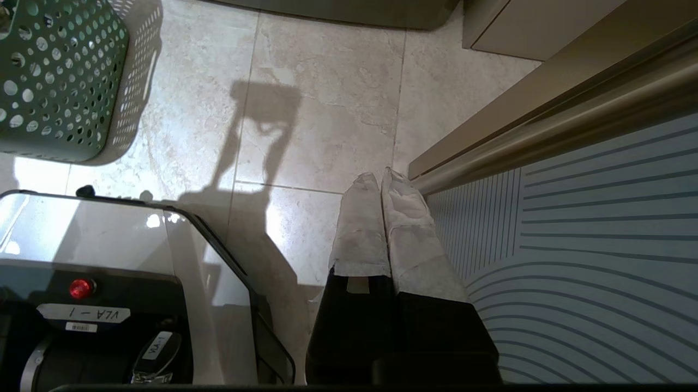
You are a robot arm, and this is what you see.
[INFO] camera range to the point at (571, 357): 243 millimeters.
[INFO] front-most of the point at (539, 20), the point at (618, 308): The point at (618, 308).
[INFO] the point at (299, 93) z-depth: 787 millimeters.
